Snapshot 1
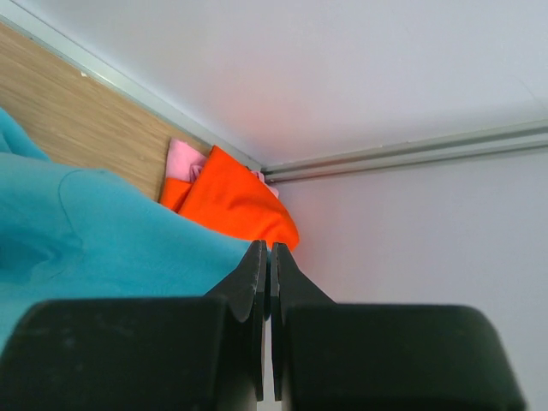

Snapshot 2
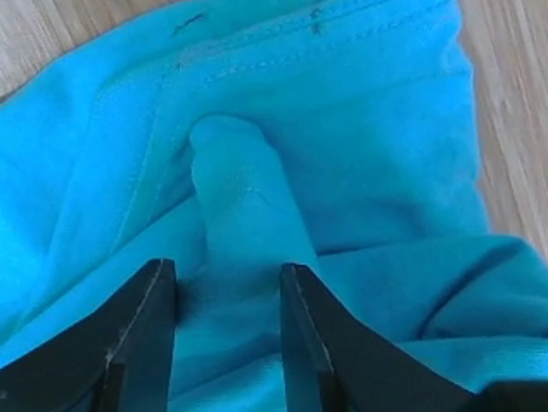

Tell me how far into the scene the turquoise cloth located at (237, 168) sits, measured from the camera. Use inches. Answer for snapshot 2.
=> Its depth is about 6.1 in.
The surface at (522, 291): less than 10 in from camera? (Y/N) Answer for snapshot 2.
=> Y
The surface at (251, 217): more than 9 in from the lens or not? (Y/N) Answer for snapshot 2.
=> N
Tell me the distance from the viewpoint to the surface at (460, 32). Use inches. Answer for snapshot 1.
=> Roughly 12.3 in.
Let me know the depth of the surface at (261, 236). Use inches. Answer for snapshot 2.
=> It's 5.9 in away.
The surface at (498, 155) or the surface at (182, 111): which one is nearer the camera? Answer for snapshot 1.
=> It looks like the surface at (498, 155) is nearer.
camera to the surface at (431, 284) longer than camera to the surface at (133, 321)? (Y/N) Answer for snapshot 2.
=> Y
